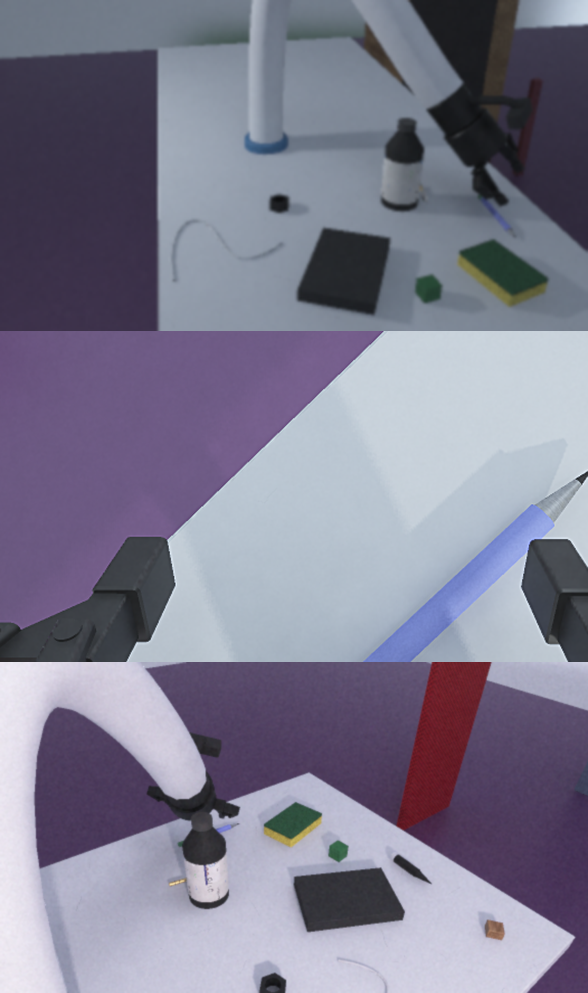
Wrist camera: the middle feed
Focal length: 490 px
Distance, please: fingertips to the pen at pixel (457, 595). 5.0 cm
